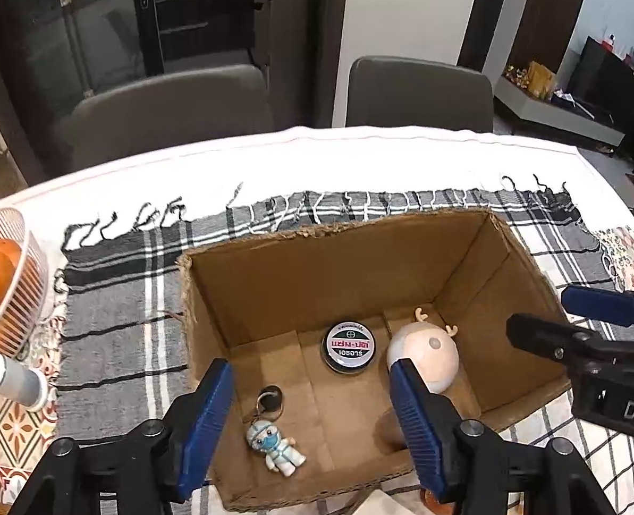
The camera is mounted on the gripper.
Depth comparison of point <279, 124> and point <352, 33>: the farther is point <279, 124>.
Depth comparison of point <546, 175> and point <116, 179>: the farther is point <546, 175>.
Depth comparison of point <311, 269> and point <296, 189>: the farther is point <296, 189>.
Along the camera's viewing axis, point <460, 82> is 608 mm out.
Taking depth into account, point <352, 33> and point <460, 82> are 746 mm apart.
